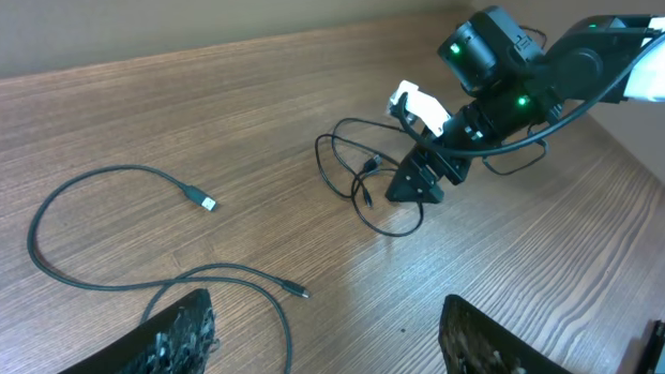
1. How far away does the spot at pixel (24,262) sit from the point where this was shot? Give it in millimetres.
313 mm
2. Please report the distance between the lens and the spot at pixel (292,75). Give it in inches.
22.1 in
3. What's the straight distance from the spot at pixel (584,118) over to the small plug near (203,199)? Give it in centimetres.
89.0 cm
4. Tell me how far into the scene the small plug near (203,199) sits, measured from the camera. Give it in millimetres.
392 mm
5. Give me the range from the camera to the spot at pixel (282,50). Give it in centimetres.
58.5 cm
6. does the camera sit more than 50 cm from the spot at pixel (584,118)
yes
